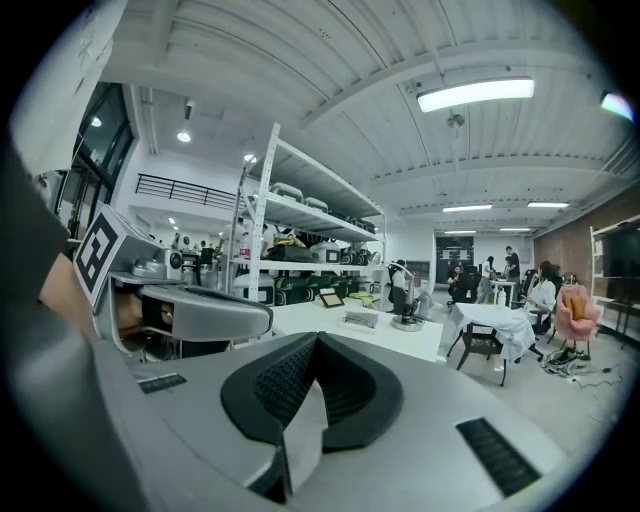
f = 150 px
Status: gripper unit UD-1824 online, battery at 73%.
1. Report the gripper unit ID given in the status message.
UD-1824
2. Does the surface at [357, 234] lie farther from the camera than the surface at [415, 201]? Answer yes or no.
No.
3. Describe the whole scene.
A wide fisheye view shows a bright workshop-like room with a white ribbed ceiling and long lights, seen from above a grey gripper with dark, textured fingers. White shelving holding assorted equipment stands behind a white table near the middle. Several people are gathered further back on the right, near a cloth-covered table and a pink chair.
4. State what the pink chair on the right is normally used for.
Sitting on
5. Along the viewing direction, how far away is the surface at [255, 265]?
0.80 m.
